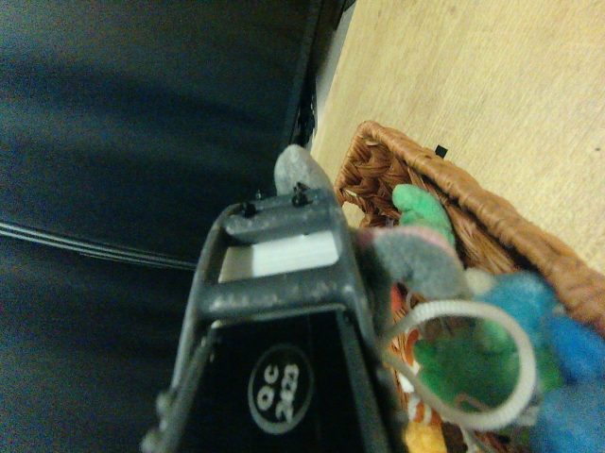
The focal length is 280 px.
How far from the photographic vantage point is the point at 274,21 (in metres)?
0.414
